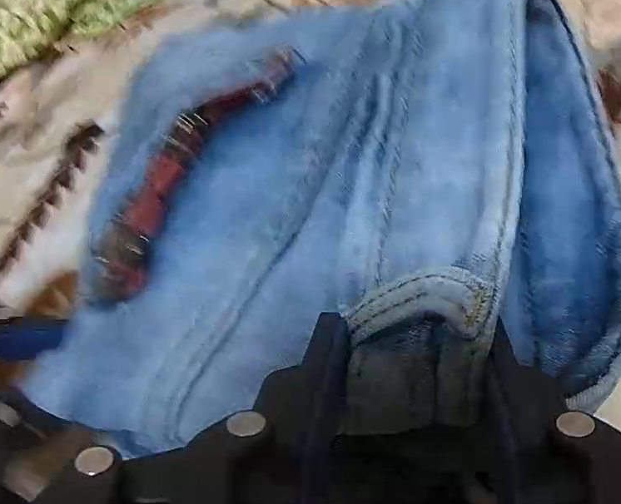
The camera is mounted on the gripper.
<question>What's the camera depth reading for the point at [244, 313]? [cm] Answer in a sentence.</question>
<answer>The distance from the camera to the point at [244, 313] is 14.3 cm.</answer>
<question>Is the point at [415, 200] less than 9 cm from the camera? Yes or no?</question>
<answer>no</answer>
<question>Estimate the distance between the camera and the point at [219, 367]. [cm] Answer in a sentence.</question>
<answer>In camera coordinates, the point at [219, 367] has a depth of 13.7 cm.</answer>
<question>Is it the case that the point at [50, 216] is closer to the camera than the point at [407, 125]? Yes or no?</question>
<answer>no</answer>
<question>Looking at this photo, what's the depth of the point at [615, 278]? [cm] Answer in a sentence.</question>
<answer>The point at [615, 278] appears at a camera distance of 12.2 cm.</answer>
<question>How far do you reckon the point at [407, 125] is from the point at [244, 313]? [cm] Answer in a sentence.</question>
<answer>The distance of the point at [407, 125] from the point at [244, 313] is about 7.2 cm.</answer>
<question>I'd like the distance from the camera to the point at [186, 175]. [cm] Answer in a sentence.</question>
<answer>The point at [186, 175] appears at a camera distance of 18.6 cm.</answer>
